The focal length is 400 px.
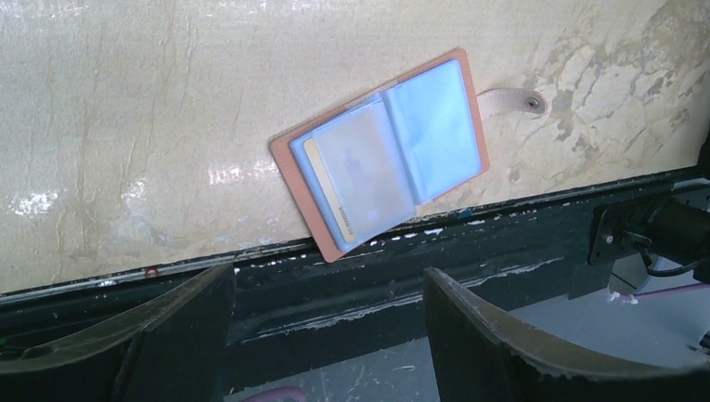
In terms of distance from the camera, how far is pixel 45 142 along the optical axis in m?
0.211

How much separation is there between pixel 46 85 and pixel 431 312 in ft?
0.723

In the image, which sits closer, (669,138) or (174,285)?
(174,285)

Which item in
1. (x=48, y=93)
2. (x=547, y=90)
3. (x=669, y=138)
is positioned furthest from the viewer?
(x=669, y=138)

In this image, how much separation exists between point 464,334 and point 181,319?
70 millimetres

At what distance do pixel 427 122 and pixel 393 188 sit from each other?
2.15 inches

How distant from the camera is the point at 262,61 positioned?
0.242m

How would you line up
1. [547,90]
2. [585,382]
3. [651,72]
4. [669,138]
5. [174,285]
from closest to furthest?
[585,382] < [174,285] < [547,90] < [651,72] < [669,138]

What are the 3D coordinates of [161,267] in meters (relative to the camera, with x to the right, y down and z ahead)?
(-0.129, 0.044, 0.261)

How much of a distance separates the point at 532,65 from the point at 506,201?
0.120 metres

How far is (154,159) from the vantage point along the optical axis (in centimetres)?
23.6

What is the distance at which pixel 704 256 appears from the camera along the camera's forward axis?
385mm

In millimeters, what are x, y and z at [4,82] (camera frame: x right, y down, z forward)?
(-176, -59, 196)

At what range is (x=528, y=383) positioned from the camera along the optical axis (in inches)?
2.53

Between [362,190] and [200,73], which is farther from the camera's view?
[362,190]

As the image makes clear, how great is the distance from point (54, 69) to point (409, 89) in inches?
8.24

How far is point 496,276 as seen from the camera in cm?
38.9

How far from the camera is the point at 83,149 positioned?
8.63 inches

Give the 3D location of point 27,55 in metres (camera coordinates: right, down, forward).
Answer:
(-0.164, -0.073, 0.196)

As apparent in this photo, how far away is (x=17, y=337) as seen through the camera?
233 mm

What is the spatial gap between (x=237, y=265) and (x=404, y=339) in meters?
0.175

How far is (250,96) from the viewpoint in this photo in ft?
0.808
